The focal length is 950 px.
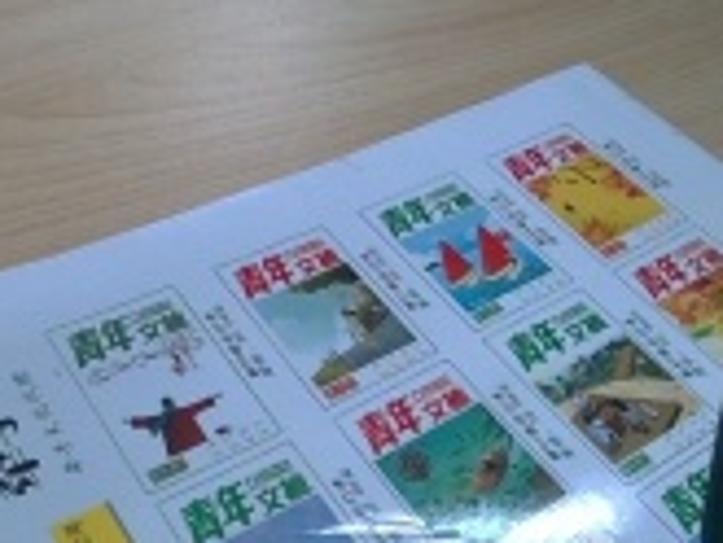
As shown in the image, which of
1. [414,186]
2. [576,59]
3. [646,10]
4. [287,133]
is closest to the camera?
[414,186]

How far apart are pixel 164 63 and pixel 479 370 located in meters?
0.123

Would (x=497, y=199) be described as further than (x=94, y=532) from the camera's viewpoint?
Yes

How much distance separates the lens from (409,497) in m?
0.148

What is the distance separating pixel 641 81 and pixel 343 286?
129 mm

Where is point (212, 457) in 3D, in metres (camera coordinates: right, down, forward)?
(-0.023, 0.029, 0.145)

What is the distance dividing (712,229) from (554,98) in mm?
46

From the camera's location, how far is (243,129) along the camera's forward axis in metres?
0.228

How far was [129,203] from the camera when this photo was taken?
206 millimetres

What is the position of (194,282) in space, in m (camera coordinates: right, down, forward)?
(-0.030, 0.002, 0.168)

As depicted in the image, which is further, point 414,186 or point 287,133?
point 287,133

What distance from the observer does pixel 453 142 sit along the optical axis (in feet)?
0.684

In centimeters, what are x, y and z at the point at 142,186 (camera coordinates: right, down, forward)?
(-4.9, -1.9, 21.0)

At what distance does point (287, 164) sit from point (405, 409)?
83 mm

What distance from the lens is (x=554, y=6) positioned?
28.5cm

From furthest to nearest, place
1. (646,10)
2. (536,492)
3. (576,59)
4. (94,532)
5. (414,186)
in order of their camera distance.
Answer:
(646,10)
(576,59)
(414,186)
(536,492)
(94,532)

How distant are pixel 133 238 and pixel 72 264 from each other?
13 millimetres

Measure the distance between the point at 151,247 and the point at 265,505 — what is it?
0.056 meters

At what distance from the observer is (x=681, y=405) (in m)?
0.171

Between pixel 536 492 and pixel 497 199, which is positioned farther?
pixel 497 199

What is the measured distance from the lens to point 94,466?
0.138m

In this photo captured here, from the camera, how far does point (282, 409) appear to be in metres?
0.154

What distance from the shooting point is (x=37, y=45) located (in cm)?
23.9
